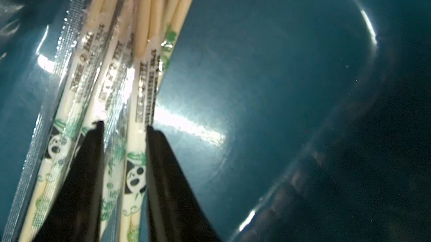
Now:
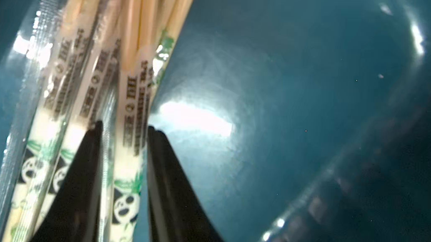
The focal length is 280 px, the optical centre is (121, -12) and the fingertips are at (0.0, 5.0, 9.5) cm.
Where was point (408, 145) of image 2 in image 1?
[368, 122]
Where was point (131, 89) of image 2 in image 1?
[143, 73]
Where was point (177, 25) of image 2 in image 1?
[179, 21]
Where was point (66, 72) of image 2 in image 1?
[89, 60]
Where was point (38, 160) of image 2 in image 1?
[63, 137]
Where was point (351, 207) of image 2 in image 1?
[325, 177]
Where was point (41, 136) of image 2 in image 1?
[65, 115]
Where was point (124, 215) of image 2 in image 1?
[135, 185]
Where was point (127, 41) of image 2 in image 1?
[139, 33]
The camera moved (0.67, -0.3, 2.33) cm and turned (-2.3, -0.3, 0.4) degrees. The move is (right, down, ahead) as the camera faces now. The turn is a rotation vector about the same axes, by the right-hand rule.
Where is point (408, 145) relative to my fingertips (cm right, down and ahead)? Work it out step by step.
In image 1: (368, 122)
Lens distortion: small
Corrected for the turn = (368, 122) rotated by (2.3, 0.3, -0.4) degrees = (367, 107)
Parallax in x = 367 − 408 = -41 px
Pixels from centre = 367 − 121 = 246 px
Depth = (focal length × move right − pixels from centre × move ahead) ÷ parallax = (280 × 0.67 − 246 × 2.33) ÷ (-41) = (187.6 − 573.18) ÷ (-41) = -385.58 ÷ (-41) = 9.4 cm
Right of the camera ≈ 9.7 cm
Down from the camera ≈ 4.9 cm
From the fingertips = (right, down, depth) − fingertips = (9.7, 4.9, 9.4) − (0.0, 5.0, 9.5) = (9.7, -0.1, -0.1) cm
Between the fingers? no
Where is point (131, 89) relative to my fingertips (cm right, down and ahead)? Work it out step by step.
In image 1: (143, 73)
Lens distortion: small
Corrected for the turn = (143, 73) rotated by (2.3, 0.3, -0.4) degrees = (145, 61)
Parallax in y = 61 − 89 = -28 px
Pixels from centre = 61 − (-12) = 73 px
Depth = (focal length × move down − pixels from centre × move ahead) ÷ parallax = (280 × (-0.3) − 73 × 2.33) ÷ (-28) = (-84 − 170.09) ÷ (-28) = -254.09 ÷ (-28) = 9.1 cm
Right of the camera ≈ 0.4 cm
Down from the camera ≈ 3.1 cm
From the fingertips = (right, down, depth) − fingertips = (0.4, 3.1, 9.1) − (0.0, 5.0, 9.5) = (0.4, -1.9, -0.4) cm
Between the fingers? no
